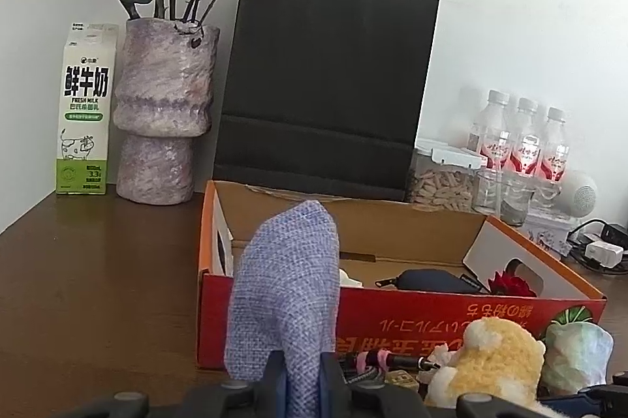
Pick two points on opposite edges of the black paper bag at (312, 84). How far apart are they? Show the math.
True span ~ 25.0 cm
Endpoints: (228, 70), (421, 103)
Span in pixels = sqrt((421 - 228)**2 + (103 - 70)**2) = 196 px
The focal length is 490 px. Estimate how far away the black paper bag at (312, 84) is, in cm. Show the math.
Distance from the camera = focal length * true span / span in pixels = 490 * 25.0 / 196 = 62.5 cm
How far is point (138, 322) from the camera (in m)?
0.356
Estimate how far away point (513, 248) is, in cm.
50.0
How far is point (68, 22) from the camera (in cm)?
62.0
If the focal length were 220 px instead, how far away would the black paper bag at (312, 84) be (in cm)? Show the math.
Distance from the camera = focal length * true span / span in pixels = 220 * 25.0 / 196 = 28.1 cm
